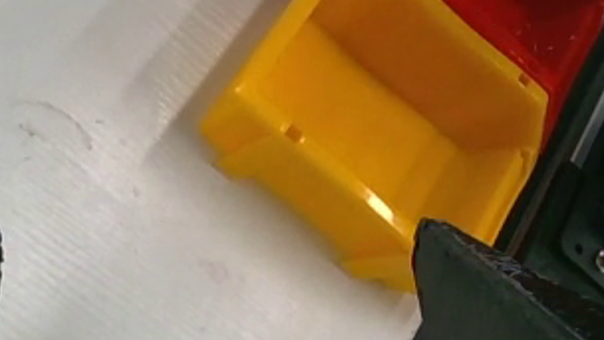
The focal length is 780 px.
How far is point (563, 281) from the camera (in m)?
0.478
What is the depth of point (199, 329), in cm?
39.2
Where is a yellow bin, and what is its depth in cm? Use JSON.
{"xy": [374, 110], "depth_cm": 45.7}
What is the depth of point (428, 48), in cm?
42.0
